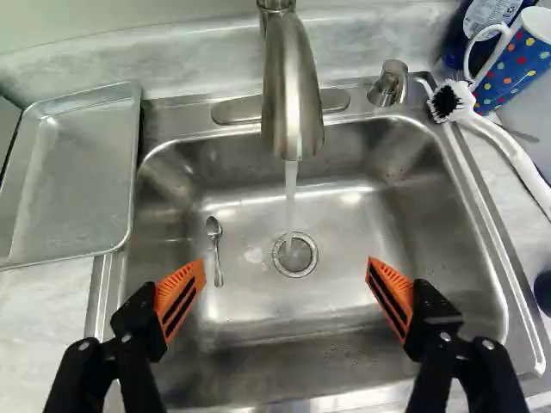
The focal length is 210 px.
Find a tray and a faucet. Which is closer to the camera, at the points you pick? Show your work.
Tray: pixel (67, 184), depth ≈ 34.1 cm
Faucet: pixel (291, 128), depth ≈ 15.1 cm
Compare the depths: 15.1 < 34.1
Answer: faucet
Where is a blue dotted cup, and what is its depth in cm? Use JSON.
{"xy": [511, 68], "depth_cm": 28.9}
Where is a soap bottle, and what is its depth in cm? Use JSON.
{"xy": [475, 15], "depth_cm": 30.4}
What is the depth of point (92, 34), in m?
0.319
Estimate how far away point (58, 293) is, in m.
0.292
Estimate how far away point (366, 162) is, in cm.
48.0
